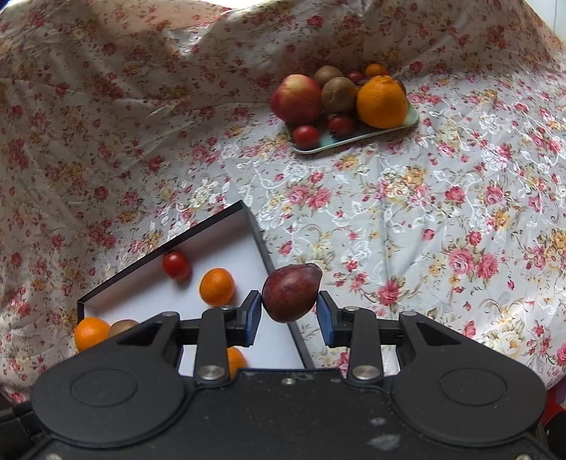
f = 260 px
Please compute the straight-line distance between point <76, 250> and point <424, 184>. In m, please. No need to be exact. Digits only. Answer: 0.54
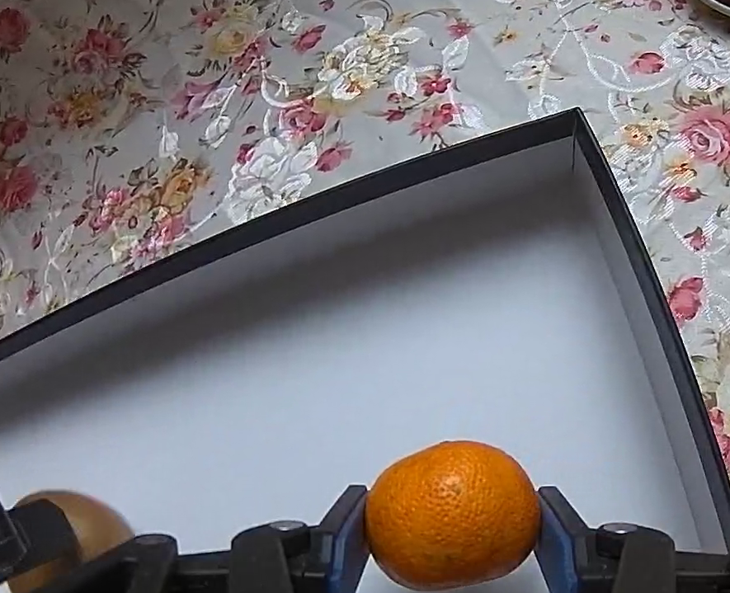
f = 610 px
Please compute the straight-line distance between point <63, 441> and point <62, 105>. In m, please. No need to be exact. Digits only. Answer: 0.17
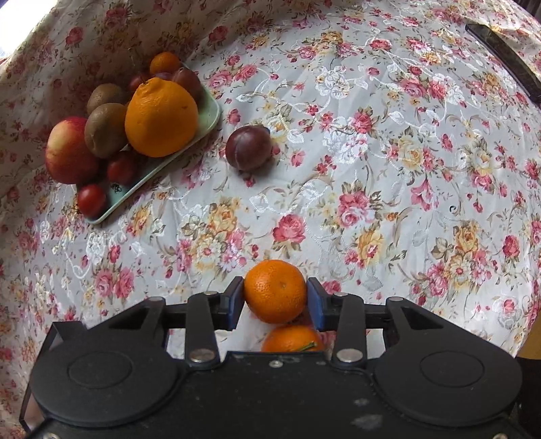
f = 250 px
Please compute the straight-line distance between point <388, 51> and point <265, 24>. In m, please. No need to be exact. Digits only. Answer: 0.16
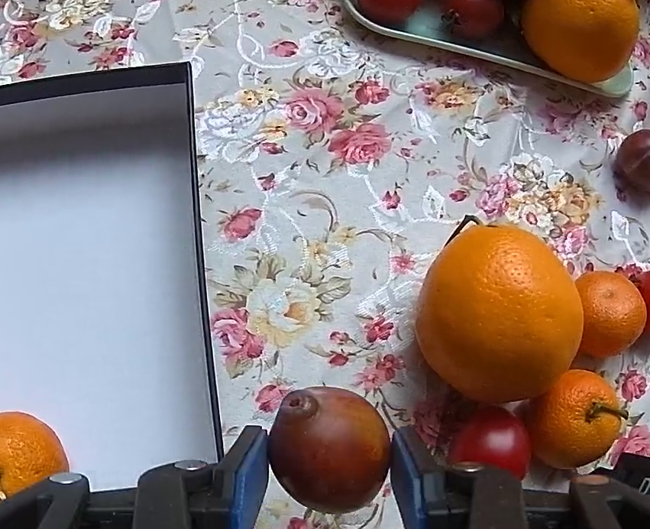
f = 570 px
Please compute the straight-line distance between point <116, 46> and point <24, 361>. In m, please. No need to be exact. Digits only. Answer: 0.17
